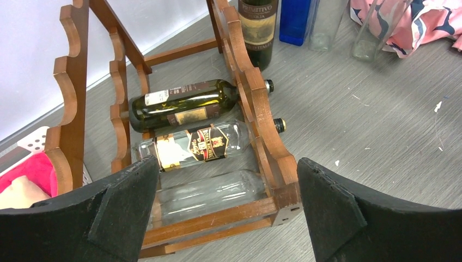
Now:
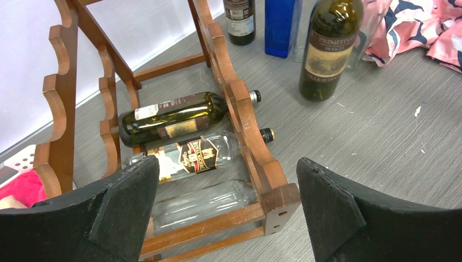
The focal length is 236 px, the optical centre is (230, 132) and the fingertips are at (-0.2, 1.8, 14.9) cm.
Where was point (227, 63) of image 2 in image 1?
[242, 50]
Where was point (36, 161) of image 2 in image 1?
[47, 144]
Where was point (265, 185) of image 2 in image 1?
[278, 180]
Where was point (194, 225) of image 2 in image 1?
[203, 216]
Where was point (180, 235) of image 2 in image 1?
[189, 226]
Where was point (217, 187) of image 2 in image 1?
[225, 176]
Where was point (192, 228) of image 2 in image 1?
[202, 220]
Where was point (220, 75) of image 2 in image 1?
[234, 62]
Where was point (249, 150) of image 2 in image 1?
[261, 142]
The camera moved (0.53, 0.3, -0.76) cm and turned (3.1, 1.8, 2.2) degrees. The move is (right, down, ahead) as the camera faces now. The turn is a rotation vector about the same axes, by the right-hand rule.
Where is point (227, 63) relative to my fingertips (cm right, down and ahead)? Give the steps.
In image 1: (242, 50)
Lens distortion: small
Corrected for the turn = (242, 50) rotated by (-3.1, -1.8, -2.2) degrees = (232, 64)
Disparity in x = 232 - 227 = 5 px, too small to triangulate
Estimated depth ≈ 28.0 cm
Right of the camera = (x - centre x) × depth / focal length = (227 - 230) × 28.0 / 236 = -0.4 cm
Down from the camera = (y - centre y) × depth / focal length = (63 - 132) × 28.0 / 236 = -8.2 cm
From the fingertips = (right, down, depth) - fingertips = (-0.4, -8.2, 28.0) - (-0.2, 1.8, 14.9) = (-0.2, -10.0, 13.1) cm
If I closed now, would that point be between the fingertips? no
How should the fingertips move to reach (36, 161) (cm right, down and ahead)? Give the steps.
In image 1: (47, 144)
Lens distortion: small
Corrected for the turn = (47, 144) rotated by (-3.1, -1.8, -2.2) degrees = (35, 165)
Disparity in y = 165 - 161 = 4 px, too small to triangulate
Estimated depth ≈ 22.6 cm
Right of the camera ≈ -18.9 cm
Down from the camera ≈ 2.8 cm
From the fingertips = (right, down, depth) - fingertips = (-18.9, 2.8, 22.6) - (-0.2, 1.8, 14.9) = (-18.7, 1.0, 7.7) cm
If I closed now, would that point be between the fingertips? no
